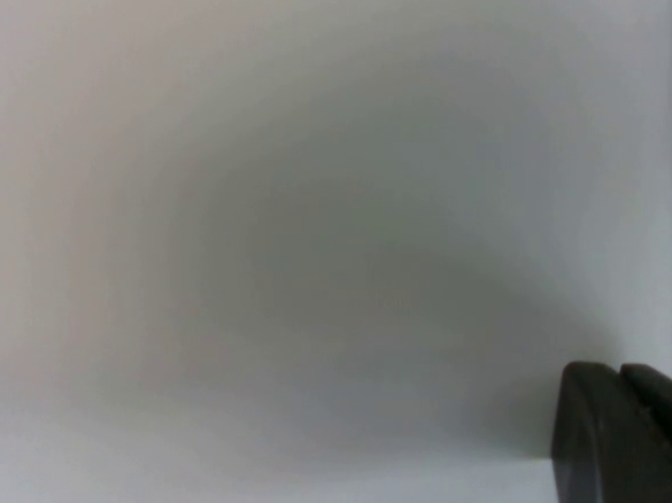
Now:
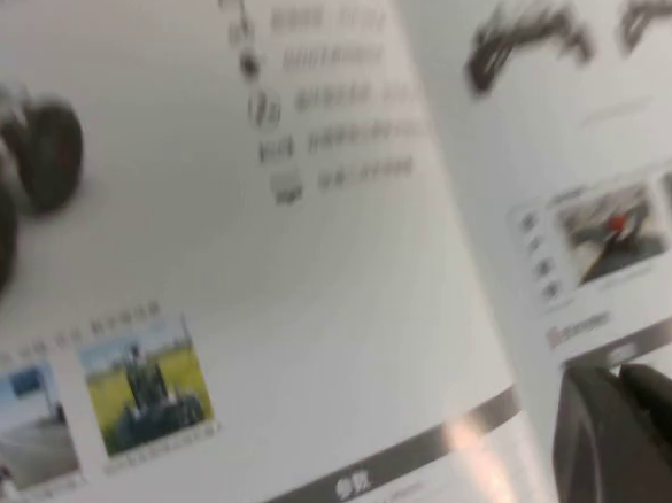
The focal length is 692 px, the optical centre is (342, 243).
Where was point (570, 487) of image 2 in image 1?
on the gripper
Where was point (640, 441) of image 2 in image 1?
on the gripper
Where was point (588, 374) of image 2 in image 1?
on the gripper
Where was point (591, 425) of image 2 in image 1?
on the gripper
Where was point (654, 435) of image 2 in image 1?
on the gripper
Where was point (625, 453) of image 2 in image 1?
on the gripper
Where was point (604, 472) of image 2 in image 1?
on the gripper
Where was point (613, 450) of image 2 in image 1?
on the gripper
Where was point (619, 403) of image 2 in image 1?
on the gripper
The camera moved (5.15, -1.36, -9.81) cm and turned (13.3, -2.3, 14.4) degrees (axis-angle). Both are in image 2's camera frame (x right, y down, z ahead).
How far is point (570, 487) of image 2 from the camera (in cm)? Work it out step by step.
In image 1: it moves with the camera, so can't triangulate
Estimated depth ~ 10.5 cm
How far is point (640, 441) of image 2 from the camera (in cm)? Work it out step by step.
In image 1: it moves with the camera, so can't triangulate
Estimated depth ~ 8.5 cm
